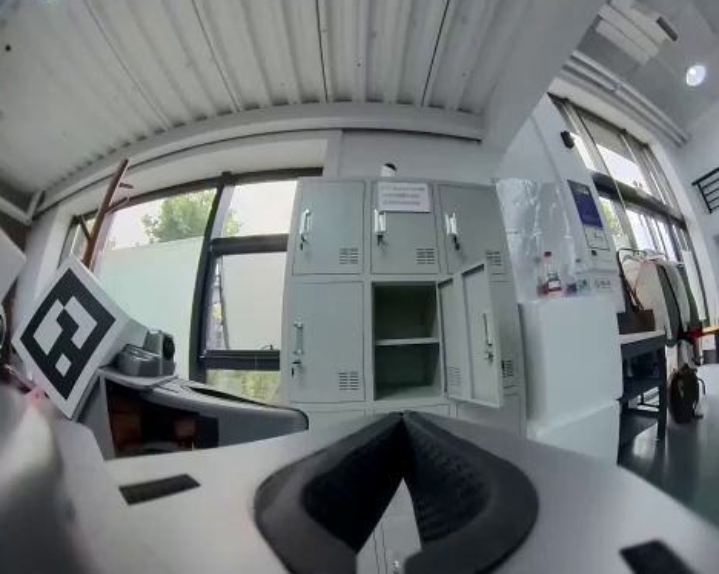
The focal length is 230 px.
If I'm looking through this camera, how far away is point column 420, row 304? Approximately 3.9 feet.
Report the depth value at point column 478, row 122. Maybe 4.9 feet.
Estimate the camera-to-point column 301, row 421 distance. Approximately 0.5 feet.
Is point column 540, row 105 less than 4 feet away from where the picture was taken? no
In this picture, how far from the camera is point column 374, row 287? 2.9 feet.
